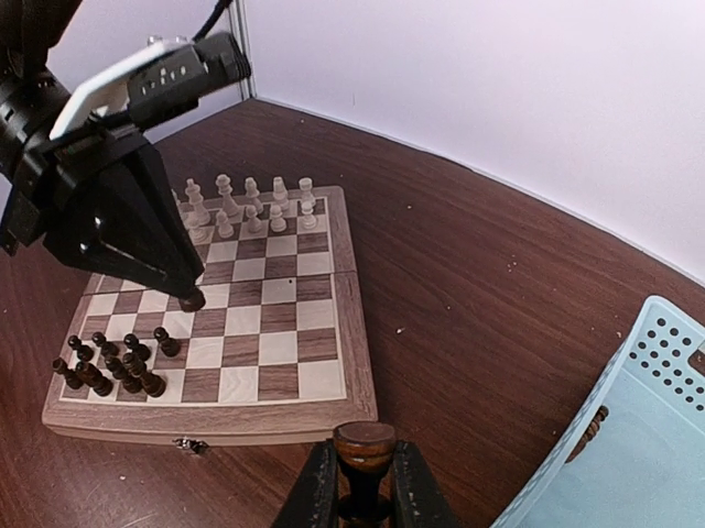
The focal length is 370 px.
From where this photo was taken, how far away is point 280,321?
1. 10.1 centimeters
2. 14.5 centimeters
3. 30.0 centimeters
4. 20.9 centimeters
3. 30.0 centimeters
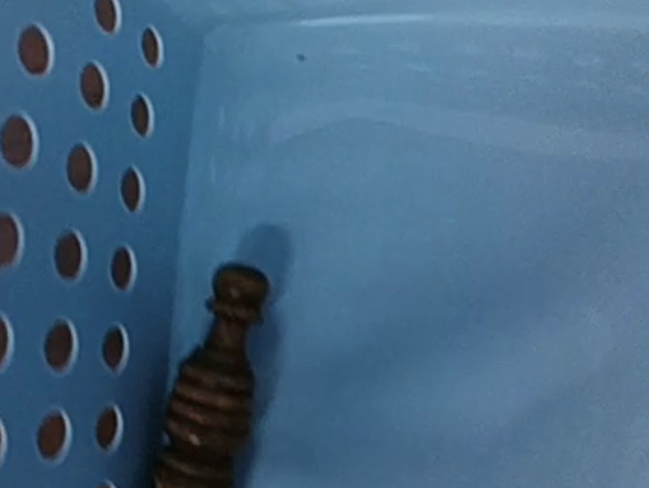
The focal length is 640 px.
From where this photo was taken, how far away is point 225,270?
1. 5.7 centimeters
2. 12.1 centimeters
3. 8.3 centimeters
2. 12.1 centimeters
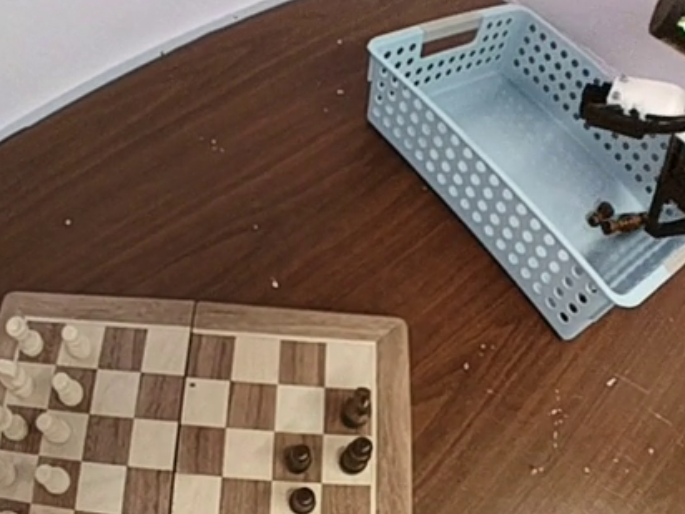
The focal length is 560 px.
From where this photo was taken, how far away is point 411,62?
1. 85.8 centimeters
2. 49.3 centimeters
2. 49.3 centimeters
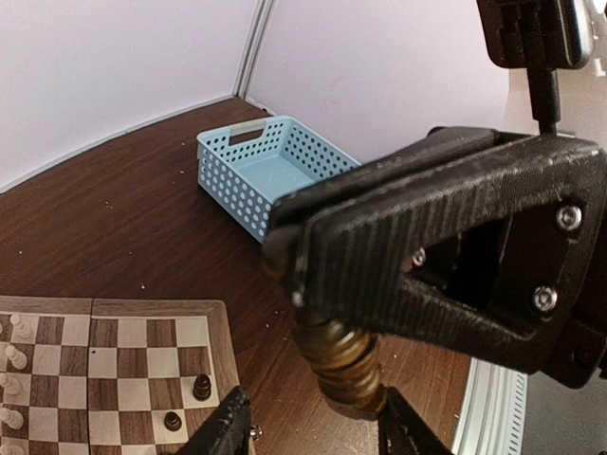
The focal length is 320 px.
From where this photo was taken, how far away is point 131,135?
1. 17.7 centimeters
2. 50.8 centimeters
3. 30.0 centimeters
2. 50.8 centimeters
